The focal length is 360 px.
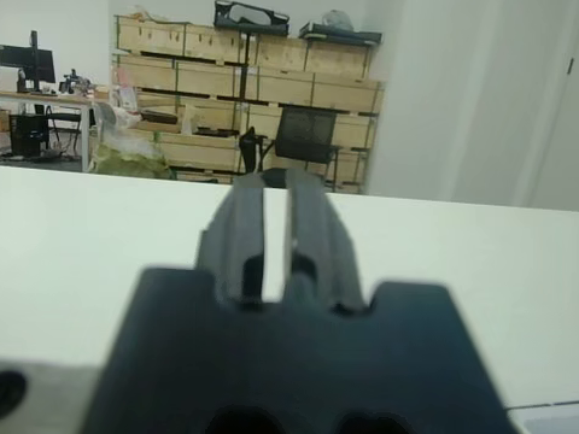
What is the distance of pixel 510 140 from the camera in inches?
95.62

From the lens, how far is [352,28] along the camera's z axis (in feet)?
9.084

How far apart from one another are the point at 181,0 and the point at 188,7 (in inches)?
3.05

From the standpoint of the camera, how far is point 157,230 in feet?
1.387

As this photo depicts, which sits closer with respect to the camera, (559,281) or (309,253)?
(309,253)

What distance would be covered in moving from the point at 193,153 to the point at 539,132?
8.189ft

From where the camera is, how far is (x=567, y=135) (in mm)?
2199

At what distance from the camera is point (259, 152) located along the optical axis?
2827 mm

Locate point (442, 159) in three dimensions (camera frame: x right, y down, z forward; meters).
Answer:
(1.095, -0.413, 2.599)

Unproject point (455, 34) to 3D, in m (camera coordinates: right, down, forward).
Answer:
(1.093, -1.207, 2.365)

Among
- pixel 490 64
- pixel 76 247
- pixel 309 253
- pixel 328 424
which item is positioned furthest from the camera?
pixel 490 64

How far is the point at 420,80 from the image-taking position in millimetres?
2482

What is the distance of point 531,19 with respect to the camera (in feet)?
7.364

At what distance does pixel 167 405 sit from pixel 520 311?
14.75 inches

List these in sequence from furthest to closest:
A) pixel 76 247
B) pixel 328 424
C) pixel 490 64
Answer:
pixel 490 64, pixel 76 247, pixel 328 424

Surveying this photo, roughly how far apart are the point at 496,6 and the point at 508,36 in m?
0.207

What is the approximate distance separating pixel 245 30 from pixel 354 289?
3008 millimetres

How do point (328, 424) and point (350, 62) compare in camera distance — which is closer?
point (328, 424)

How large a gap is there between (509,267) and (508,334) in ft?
0.546

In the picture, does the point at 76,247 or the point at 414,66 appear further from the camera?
the point at 414,66

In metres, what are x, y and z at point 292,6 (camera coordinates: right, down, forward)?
(0.024, -1.700, 2.838)

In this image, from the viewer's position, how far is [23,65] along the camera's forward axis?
3.068 meters

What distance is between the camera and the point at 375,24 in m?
2.757
